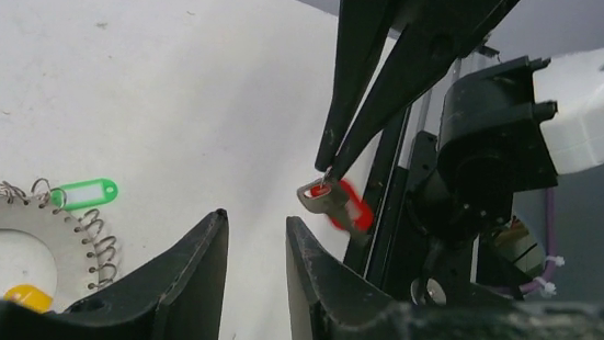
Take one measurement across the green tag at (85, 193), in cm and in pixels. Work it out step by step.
True size ≈ 4.9 cm
Edge pixels: (52, 200), (117, 188)
Apparent size = √((117 − 52)² + (200 − 188)²) = 66 px
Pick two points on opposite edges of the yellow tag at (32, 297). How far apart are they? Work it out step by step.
True size ≈ 2.8 cm
Edge pixels: (11, 289), (50, 305)
Apparent size = √((50 − 11)² + (305 − 289)²) = 42 px
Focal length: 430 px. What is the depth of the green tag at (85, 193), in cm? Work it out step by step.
Distance = focal length × true size / apparent size = 430 × 4.9 / 66 = 31.9 cm
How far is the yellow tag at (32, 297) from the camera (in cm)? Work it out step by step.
Distance = focal length × true size / apparent size = 430 × 2.8 / 42 = 28.7 cm
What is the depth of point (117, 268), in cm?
30.8
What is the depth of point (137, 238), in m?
0.33
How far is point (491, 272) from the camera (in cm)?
37.0
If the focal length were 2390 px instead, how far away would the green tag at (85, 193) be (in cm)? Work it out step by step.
Distance = focal length × true size / apparent size = 2390 × 4.9 / 66 = 177.4 cm
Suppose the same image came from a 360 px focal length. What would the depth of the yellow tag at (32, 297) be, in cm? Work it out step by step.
Distance = focal length × true size / apparent size = 360 × 2.8 / 42 = 24.0 cm
